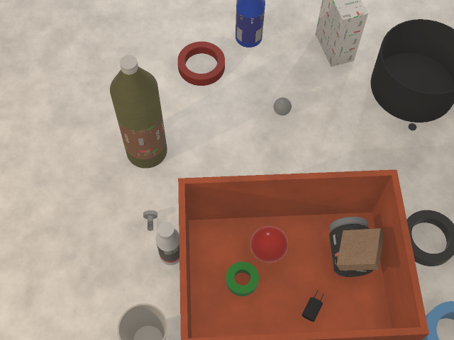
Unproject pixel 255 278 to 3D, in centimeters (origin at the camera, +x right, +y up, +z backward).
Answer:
(5.4, -20.8, -121.5)

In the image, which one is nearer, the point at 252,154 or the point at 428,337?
the point at 428,337

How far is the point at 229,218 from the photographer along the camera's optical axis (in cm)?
129.2

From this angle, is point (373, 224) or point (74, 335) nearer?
point (74, 335)

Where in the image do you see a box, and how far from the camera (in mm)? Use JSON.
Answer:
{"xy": [340, 29], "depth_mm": 1358}

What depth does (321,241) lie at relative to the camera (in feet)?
4.169

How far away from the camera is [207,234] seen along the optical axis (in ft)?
4.185

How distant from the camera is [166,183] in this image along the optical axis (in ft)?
4.367

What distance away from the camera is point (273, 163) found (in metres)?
1.356

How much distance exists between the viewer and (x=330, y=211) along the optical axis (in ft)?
4.223

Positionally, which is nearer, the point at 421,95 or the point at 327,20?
the point at 421,95

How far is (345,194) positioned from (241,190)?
0.205 m

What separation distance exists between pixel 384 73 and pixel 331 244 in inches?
15.54

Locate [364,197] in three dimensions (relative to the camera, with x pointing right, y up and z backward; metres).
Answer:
(0.269, -0.053, -1.234)

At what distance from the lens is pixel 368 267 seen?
111.6 centimetres

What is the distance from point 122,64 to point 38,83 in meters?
0.435

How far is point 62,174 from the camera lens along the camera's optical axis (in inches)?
52.70

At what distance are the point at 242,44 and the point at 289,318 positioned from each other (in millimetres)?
654
